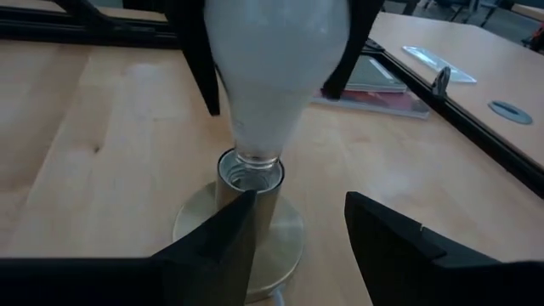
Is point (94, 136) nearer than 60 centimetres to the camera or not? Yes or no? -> yes
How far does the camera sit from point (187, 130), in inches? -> 11.8 inches from the camera.
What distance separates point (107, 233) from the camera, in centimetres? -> About 19.8 centimetres from the camera.
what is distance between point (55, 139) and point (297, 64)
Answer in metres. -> Straight line: 0.264 metres.
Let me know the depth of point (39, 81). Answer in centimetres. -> About 31.9 centimetres from the camera.
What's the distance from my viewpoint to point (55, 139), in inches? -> I'd say 10.1 inches.
